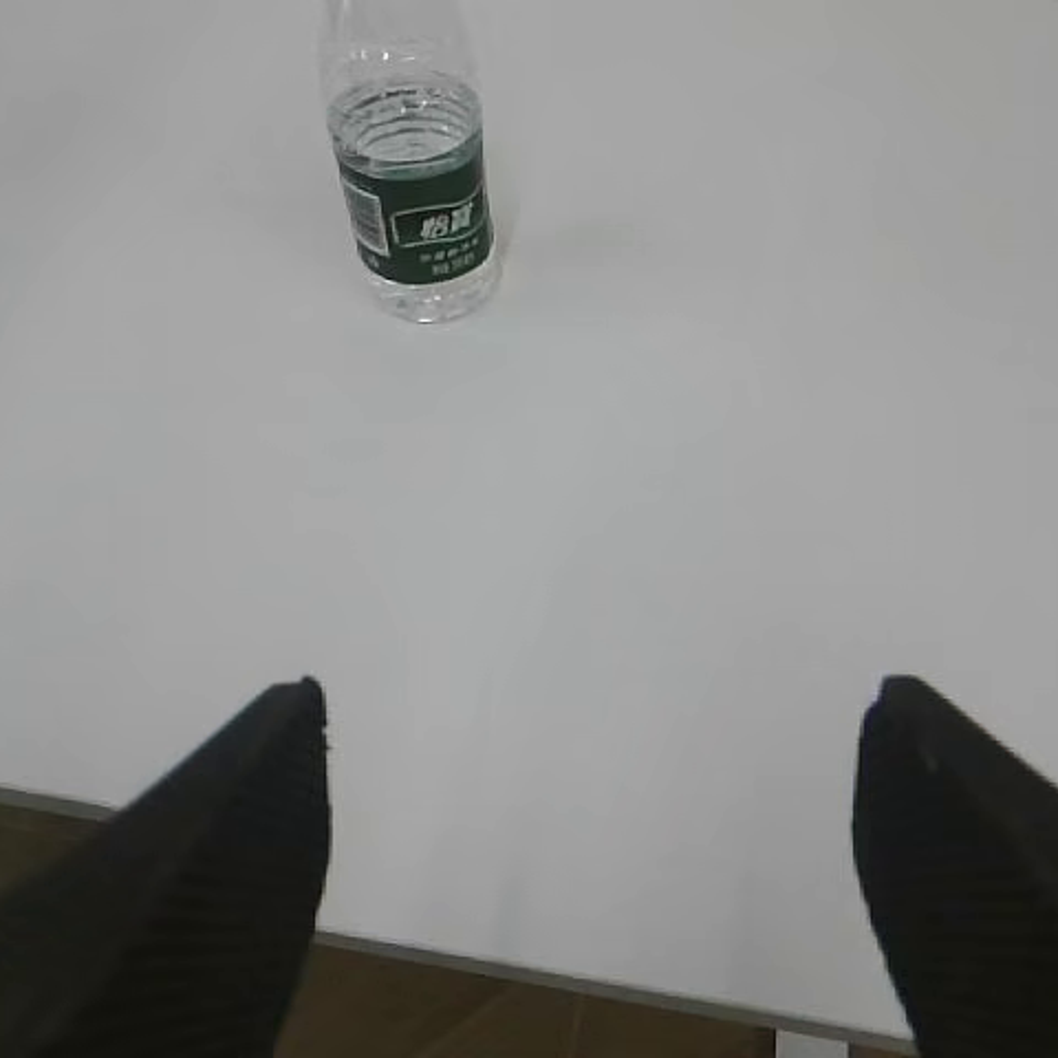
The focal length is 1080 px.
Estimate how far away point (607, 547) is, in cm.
40.6
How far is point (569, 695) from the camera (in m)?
0.368
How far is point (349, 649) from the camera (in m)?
0.377
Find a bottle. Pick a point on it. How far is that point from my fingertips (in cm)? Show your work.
Where the fingertips would meet: pixel (585, 716), depth ~ 12.1 cm
Bottle: pixel (411, 166), depth ~ 41.2 cm
Forward = object depth - fingertip depth = 41.2 - 12.1 = 29.1 cm
Right of the fingertips ~ -6.9 cm
Down from the fingertips ~ -14.8 cm
Total distance = sqrt(forward**2 + right**2 + down**2) = sqrt(29.1**2 + (-6.9)**2 + (-14.8)**2) = 33.4 cm
